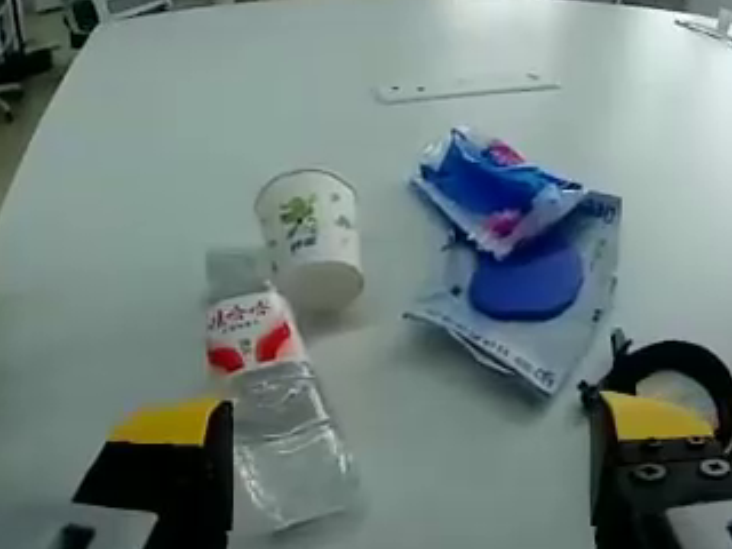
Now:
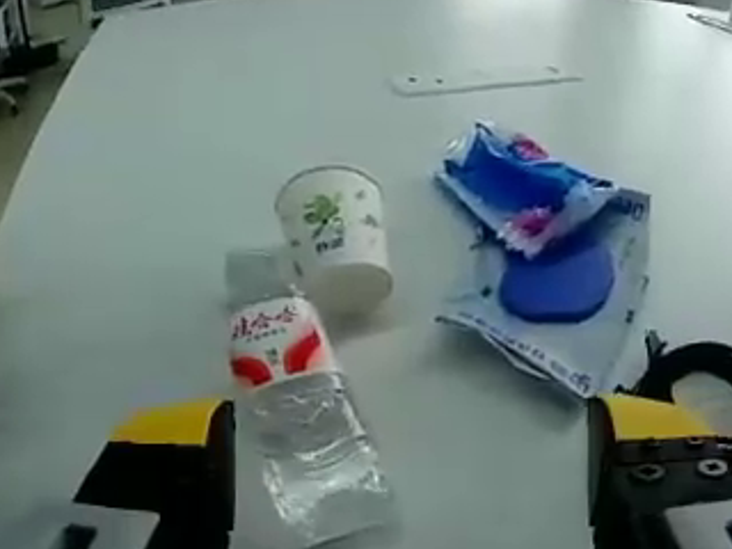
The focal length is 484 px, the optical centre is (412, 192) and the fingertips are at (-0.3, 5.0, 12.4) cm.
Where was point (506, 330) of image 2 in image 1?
[472, 327]
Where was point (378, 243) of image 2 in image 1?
[350, 243]
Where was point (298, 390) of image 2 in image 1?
[268, 377]
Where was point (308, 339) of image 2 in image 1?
[279, 330]
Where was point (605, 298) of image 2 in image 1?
[573, 298]
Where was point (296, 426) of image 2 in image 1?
[264, 412]
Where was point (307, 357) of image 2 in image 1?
[277, 347]
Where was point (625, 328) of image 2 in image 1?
[592, 326]
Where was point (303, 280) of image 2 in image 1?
[277, 276]
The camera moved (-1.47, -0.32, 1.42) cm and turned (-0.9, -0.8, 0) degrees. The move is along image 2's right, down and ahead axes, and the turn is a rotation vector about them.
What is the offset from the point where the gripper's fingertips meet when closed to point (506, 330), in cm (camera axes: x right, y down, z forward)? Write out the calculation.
Match in image 1: (472, 327)
Lens distortion: too large to triangulate
Estimated depth ≈ 27.9 cm
Right of the camera ≈ 5.7 cm
Down from the camera ≈ 8.3 cm
Offset = (right, down, depth) - fingertips = (5.7, 8.3, 27.9) - (-0.3, 5.0, 12.4) = (6.0, 3.3, 15.5) cm
Between the fingers? no
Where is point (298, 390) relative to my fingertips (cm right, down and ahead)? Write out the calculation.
Match in image 1: (268, 377)
Lens distortion: too large to triangulate
Estimated depth ≈ 19.0 cm
Right of the camera ≈ -4.9 cm
Down from the camera ≈ 8.4 cm
Offset = (right, down, depth) - fingertips = (-4.9, 8.4, 19.0) - (-0.3, 5.0, 12.4) = (-4.6, 3.4, 6.6) cm
Between the fingers? no
